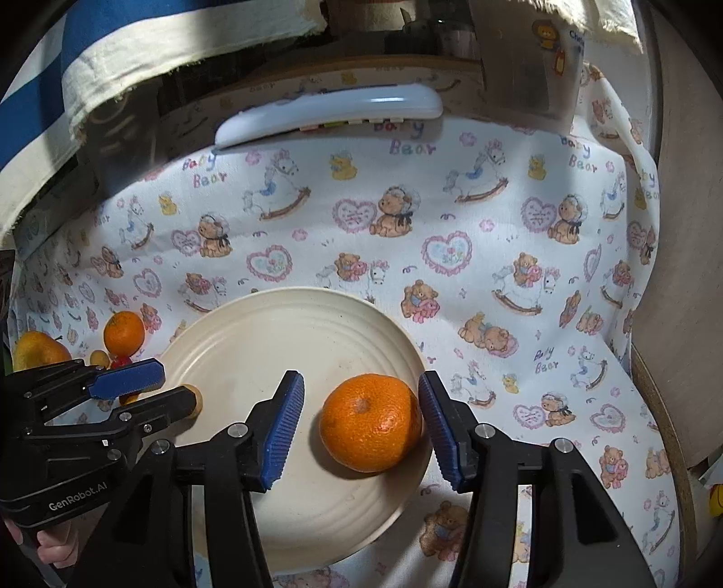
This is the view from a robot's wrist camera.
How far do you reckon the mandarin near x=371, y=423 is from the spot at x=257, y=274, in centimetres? 14.9 centimetres
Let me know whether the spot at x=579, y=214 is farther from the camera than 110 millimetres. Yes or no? yes
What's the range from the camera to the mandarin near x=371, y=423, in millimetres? 113 millimetres
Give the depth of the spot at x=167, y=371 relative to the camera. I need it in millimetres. 168 millimetres
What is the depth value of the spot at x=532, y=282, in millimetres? 175 millimetres
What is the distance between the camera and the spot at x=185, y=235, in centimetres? 17.9 centimetres
